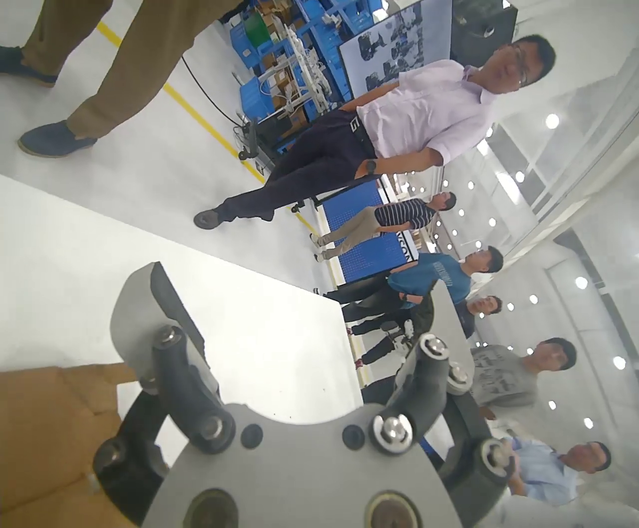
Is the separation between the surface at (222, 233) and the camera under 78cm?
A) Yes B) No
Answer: B
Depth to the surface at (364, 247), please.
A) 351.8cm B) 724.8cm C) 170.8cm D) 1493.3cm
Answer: A
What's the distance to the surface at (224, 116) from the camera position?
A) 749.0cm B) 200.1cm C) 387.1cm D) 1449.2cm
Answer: B
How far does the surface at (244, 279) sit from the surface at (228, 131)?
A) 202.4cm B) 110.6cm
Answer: A
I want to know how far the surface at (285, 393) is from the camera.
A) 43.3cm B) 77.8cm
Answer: A
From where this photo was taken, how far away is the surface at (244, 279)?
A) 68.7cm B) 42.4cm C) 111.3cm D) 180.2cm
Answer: B
